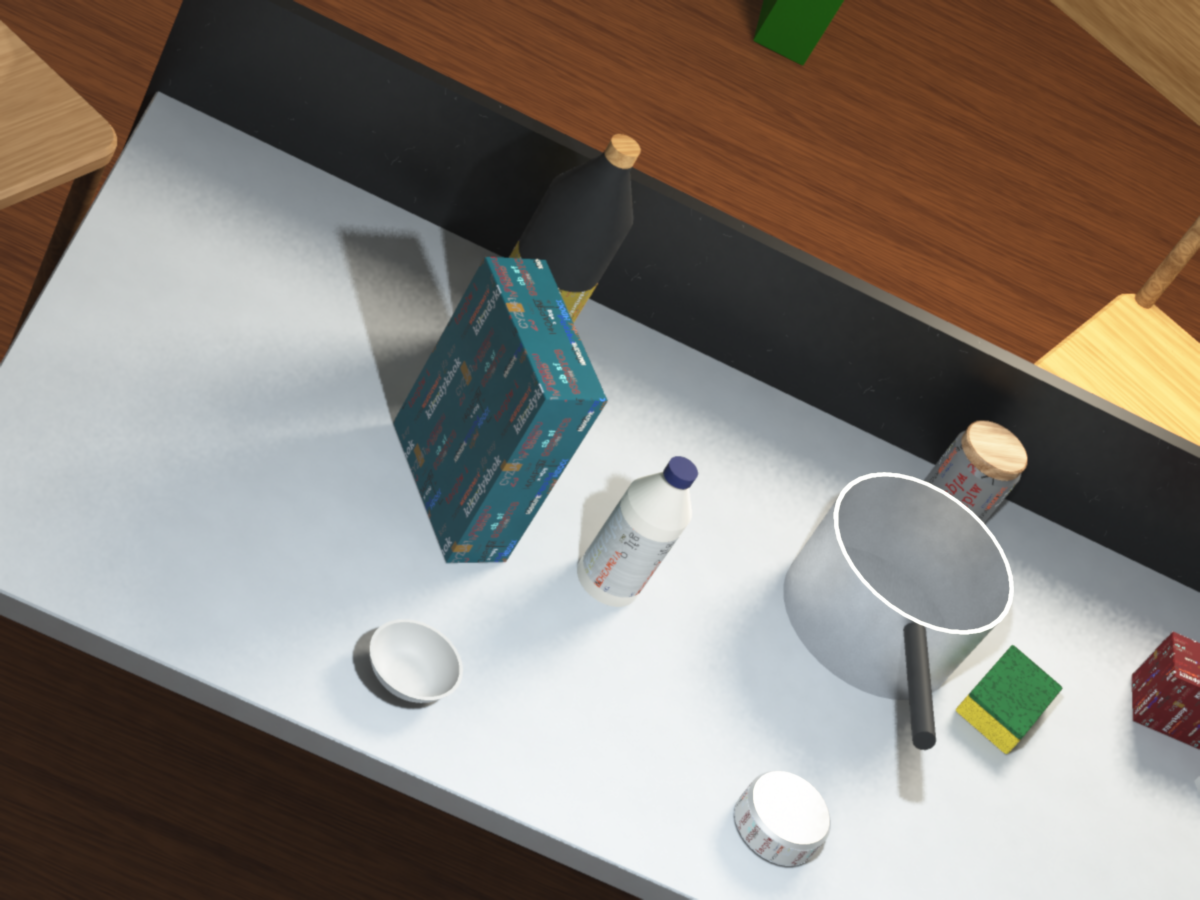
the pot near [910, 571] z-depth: 2.63 metres
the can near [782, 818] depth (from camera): 2.29 metres
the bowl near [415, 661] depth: 2.27 metres
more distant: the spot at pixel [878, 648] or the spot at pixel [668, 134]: the spot at pixel [668, 134]
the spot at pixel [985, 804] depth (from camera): 2.46 metres
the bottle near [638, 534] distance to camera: 2.36 metres
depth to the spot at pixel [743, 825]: 2.29 metres
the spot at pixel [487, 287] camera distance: 2.30 metres
